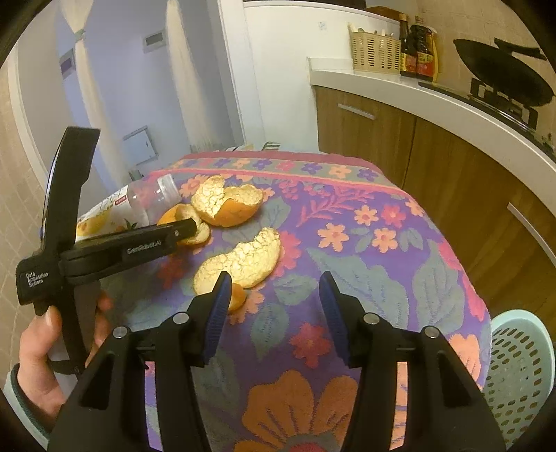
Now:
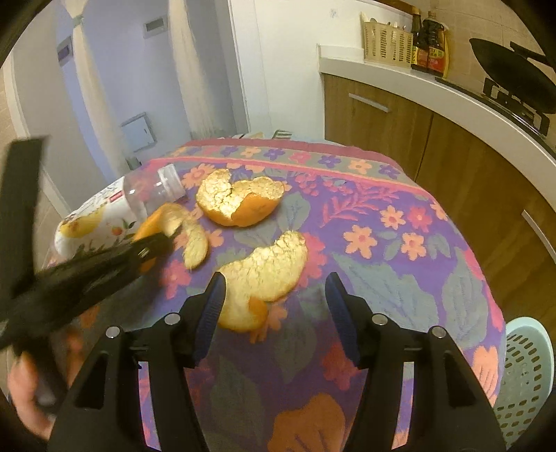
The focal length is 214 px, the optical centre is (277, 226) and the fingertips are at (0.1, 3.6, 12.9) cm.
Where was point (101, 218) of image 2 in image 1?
[107, 219]
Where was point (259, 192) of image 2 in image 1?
[238, 198]
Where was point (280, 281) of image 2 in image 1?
[258, 271]
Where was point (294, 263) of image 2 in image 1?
[270, 255]
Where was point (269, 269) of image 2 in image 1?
[249, 261]
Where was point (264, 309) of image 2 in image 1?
[244, 295]
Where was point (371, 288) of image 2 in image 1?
[341, 278]
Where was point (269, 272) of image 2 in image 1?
[250, 264]
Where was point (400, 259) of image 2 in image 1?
[370, 252]
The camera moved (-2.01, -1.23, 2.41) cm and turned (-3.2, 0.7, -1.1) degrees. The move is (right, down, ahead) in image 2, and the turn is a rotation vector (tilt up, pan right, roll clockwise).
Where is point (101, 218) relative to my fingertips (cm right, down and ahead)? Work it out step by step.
Match in image 1: (107, 219)
Lens distortion: too large to triangulate
Depth by eye ≈ 15.6 cm
Right of the camera ≈ -17.1 cm
Down from the camera ≈ -0.7 cm
Offset = (right, down, depth) - fingertips = (-17.1, -0.7, 15.6) - (0.1, 3.6, 12.9) = (-17.2, -4.3, 2.7) cm
Would the fingertips close on that exact spot? no
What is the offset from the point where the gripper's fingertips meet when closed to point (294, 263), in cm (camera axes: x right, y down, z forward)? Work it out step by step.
Match in image 1: (270, 255)
Lens distortion: small
Without the rotation = (270, 255) rotated by (3.2, -0.7, 1.1) degrees = (267, 243)
Shift in x = 267 - 294 = -27 px
Pixels from centre = 267 - 277 = -10 px
Depth = (focal length × move right - pixels from centre × move ahead) / shift = (214 × (-2.01) - (-10) × 2.41) / (-27) = (-430.14 - (-24.1)) / (-27) = -406.04 / (-27) = 15.0 cm
Right of the camera = (x - centre x) × depth / focal length = (294 - 277) × 15.0 / 214 = 1.2 cm
Down from the camera = (y - centre y) × depth / focal length = (263 - 226) × 15.0 / 214 = 2.6 cm
Offset = (right, down, depth) - fingertips = (1.2, 2.6, 15.0) - (0.1, 3.6, 12.9) = (1.1, -1.0, 2.1) cm
Would the fingertips close on that exact spot? no
